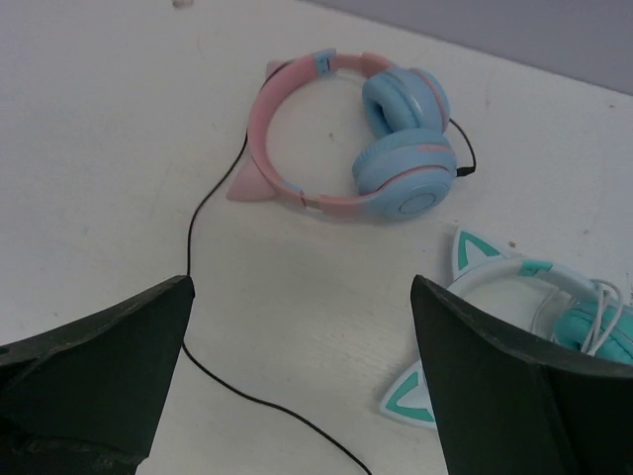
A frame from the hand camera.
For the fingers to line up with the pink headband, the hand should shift 0.050 metres left.
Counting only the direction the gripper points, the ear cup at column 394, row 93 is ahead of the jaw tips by 0.231 metres.
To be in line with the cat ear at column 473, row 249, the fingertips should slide 0.142 metres right.
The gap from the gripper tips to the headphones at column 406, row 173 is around 0.190 metres.
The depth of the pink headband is 0.368 metres.
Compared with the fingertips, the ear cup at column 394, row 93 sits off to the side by 0.072 metres right.
